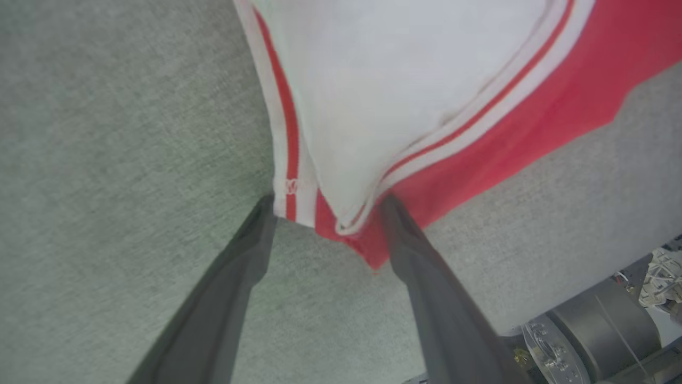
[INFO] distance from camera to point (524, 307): 15 cm
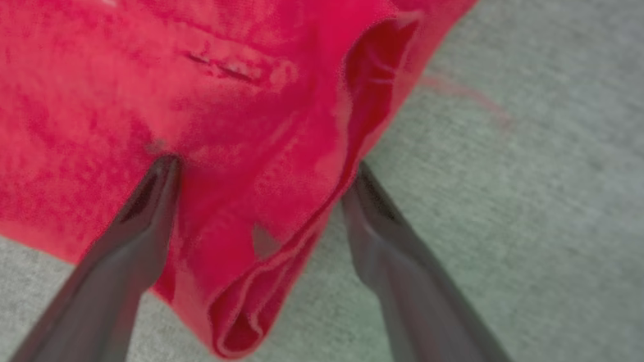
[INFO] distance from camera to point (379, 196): 9 cm
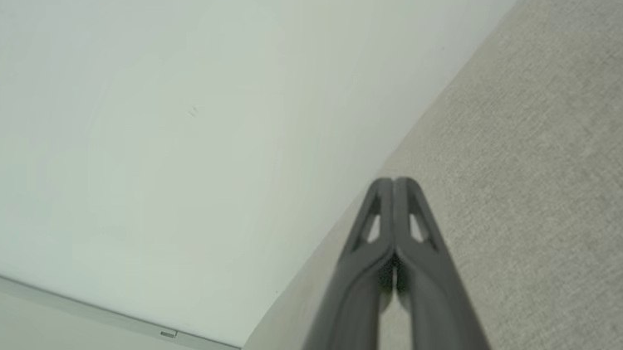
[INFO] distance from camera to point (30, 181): 87 cm
